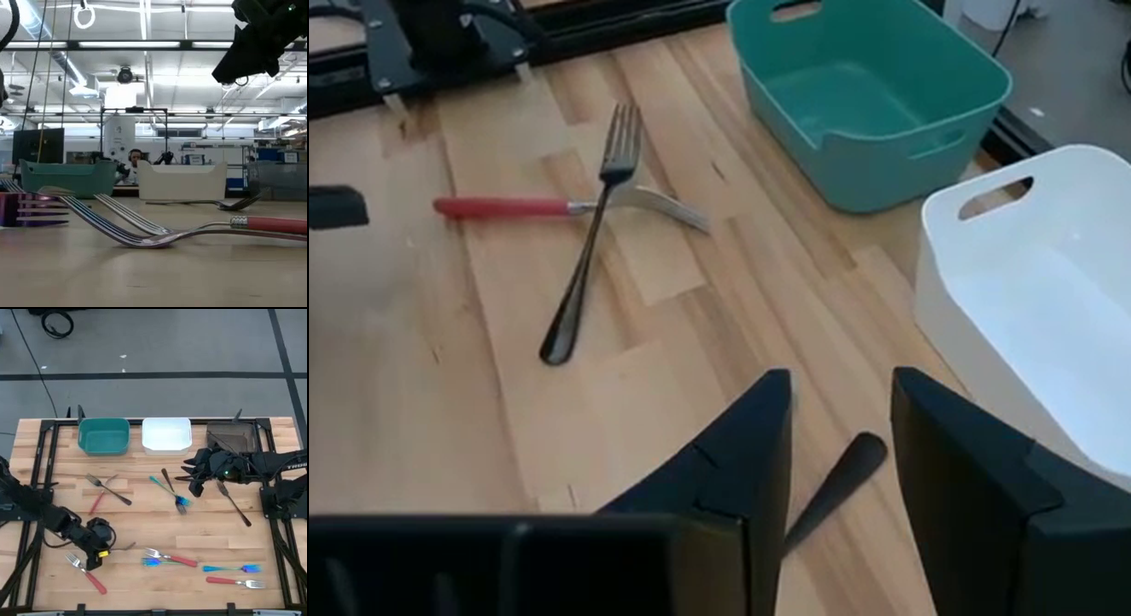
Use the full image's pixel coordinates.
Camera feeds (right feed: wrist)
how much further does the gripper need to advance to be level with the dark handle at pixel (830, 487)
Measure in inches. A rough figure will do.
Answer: 6
